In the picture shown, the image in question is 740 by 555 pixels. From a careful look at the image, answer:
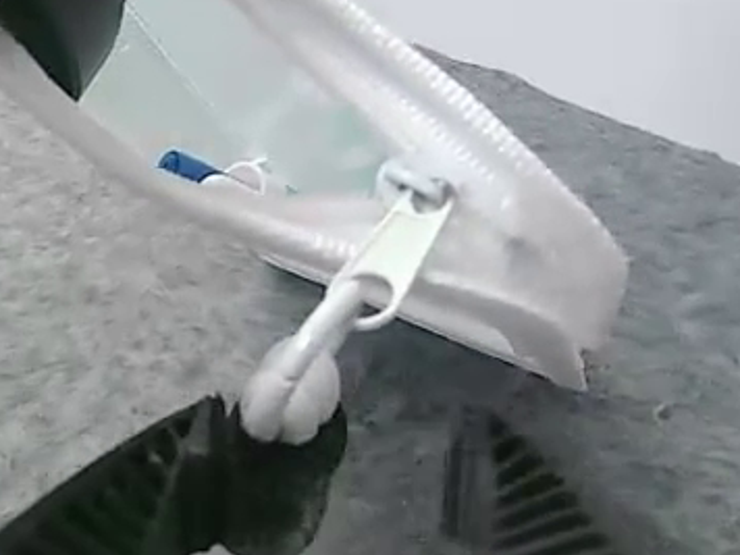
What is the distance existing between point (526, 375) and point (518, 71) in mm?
220

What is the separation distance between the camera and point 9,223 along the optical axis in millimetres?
355

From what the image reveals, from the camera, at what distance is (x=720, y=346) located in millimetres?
332

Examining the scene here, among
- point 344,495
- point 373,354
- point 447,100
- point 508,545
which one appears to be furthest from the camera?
point 373,354

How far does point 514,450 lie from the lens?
0.377 ft

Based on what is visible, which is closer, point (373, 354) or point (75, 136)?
point (75, 136)

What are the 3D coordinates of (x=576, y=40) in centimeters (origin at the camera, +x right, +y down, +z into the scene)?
(9.9, -11.5, 45.7)

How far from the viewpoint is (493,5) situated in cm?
47.5

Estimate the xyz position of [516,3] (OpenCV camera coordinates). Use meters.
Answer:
(0.073, -0.137, 0.468)

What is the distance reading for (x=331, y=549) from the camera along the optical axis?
0.250 m

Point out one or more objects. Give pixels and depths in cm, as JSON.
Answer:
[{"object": "zip slider", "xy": [400, 248], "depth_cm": 13.2}]

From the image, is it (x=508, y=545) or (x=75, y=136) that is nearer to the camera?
(x=508, y=545)

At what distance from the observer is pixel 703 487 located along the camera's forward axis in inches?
11.18

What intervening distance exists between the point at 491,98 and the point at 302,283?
0.177 m

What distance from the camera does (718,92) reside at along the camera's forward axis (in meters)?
0.427

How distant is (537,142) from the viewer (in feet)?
1.420

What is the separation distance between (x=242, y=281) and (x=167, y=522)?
0.756ft
